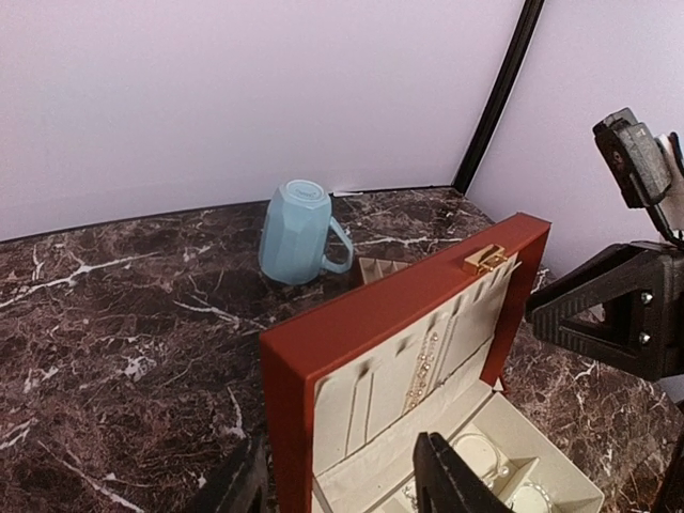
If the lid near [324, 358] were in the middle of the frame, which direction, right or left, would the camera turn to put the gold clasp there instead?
Right
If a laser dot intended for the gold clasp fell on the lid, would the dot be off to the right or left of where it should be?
Left
